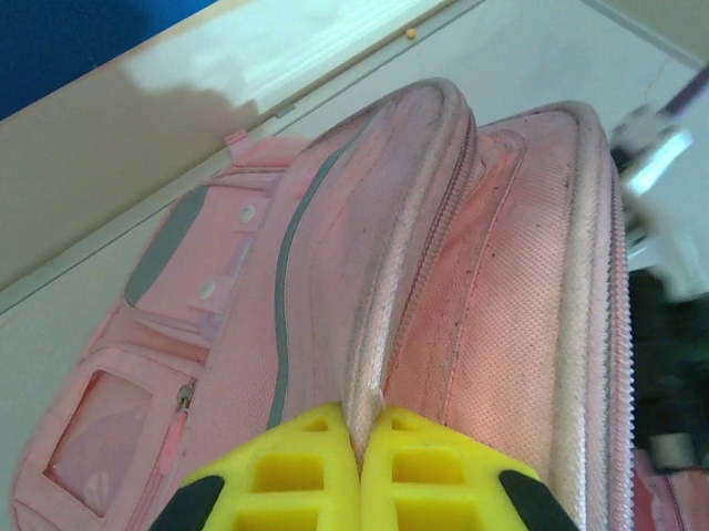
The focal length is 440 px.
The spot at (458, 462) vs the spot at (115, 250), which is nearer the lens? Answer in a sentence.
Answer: The nearer one is the spot at (458, 462).
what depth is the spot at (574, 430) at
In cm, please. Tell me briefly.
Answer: Somewhere near 7.5 cm.
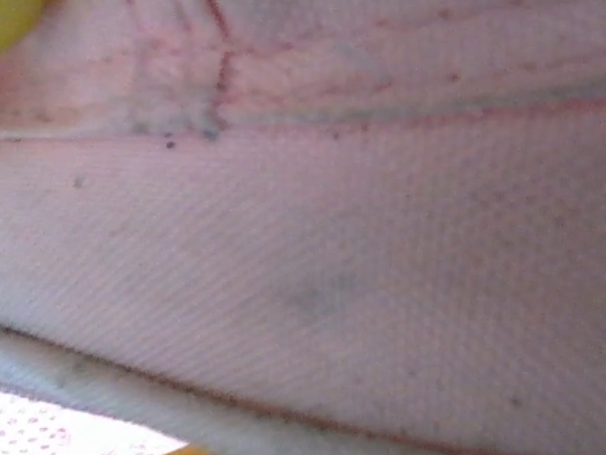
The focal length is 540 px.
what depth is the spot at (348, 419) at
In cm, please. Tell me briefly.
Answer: Somewhere near 6.3 cm.
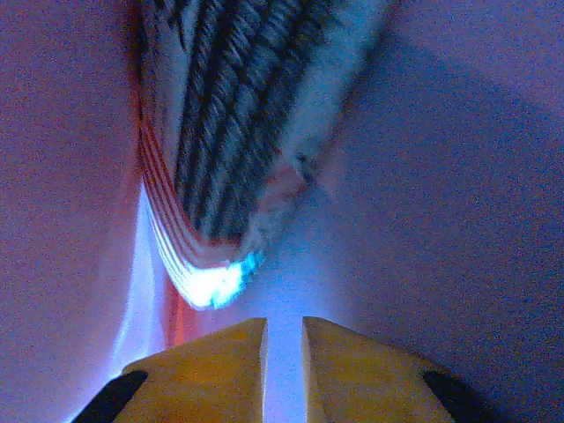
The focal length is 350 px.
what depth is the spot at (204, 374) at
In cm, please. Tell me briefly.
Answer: Somewhere near 6.4 cm.
